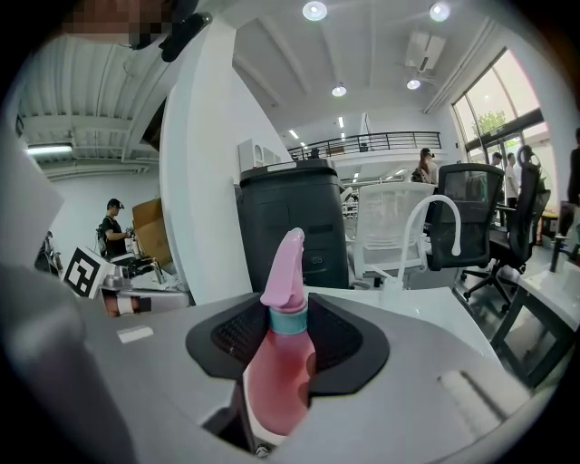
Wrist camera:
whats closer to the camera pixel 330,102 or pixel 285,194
Pixel 285,194.
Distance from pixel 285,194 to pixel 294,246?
0.6 m.
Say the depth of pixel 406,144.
3.7 m.
